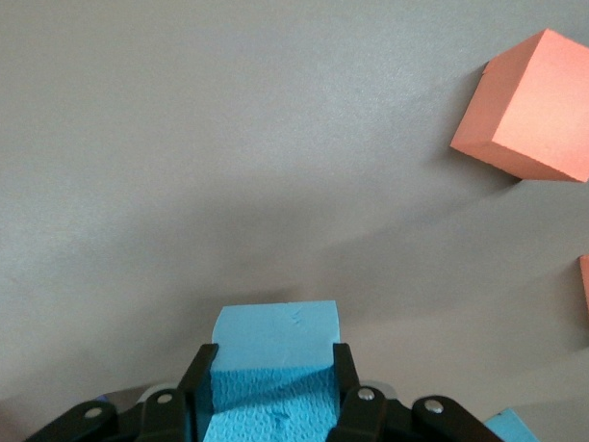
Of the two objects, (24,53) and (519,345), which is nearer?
(24,53)

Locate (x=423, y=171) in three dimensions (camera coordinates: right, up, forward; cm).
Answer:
(9.0, 3.4, 25.8)

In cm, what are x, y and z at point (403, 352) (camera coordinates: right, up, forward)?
(8.3, -10.1, 28.1)

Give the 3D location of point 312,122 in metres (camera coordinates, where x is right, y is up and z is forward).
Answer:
(0.012, 0.067, 0.255)

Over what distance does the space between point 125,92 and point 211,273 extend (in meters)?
0.138

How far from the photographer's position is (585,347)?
0.909ft

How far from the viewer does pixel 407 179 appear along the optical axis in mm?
260

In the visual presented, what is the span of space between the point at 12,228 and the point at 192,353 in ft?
0.524

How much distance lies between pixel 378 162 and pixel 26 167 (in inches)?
9.74

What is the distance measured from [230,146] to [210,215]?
0.050m

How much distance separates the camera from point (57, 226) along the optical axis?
27.0 cm

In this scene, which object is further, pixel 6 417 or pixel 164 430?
pixel 6 417

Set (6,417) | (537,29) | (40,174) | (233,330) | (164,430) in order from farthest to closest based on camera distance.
1. (6,417)
2. (40,174)
3. (537,29)
4. (233,330)
5. (164,430)

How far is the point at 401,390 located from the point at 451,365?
43 mm

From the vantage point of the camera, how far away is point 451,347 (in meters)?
0.279

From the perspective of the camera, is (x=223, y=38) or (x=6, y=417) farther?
(x=6, y=417)

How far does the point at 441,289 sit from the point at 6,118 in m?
0.330

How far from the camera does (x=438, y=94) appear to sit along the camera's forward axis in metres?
0.250

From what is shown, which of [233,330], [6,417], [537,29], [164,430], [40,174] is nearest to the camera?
[164,430]

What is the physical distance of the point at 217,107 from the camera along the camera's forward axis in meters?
0.254

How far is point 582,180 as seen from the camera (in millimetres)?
200

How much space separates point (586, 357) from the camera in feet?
0.913

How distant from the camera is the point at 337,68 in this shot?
0.249m
